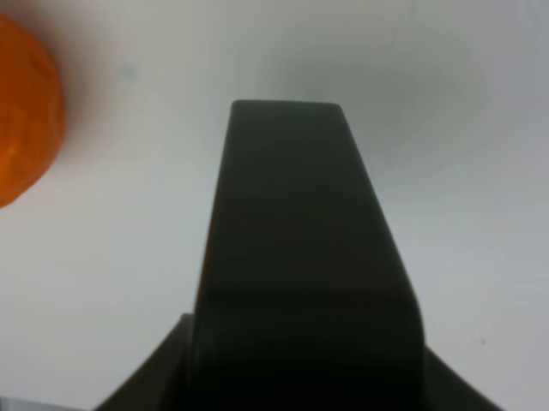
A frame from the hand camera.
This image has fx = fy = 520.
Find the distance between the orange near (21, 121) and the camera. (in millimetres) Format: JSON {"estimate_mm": 170}
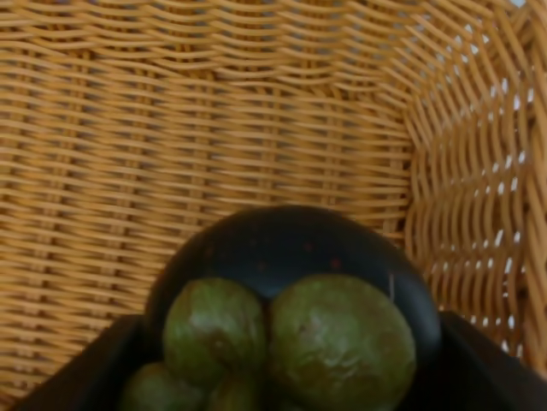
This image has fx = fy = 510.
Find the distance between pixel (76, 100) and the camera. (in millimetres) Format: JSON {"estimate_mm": 203}
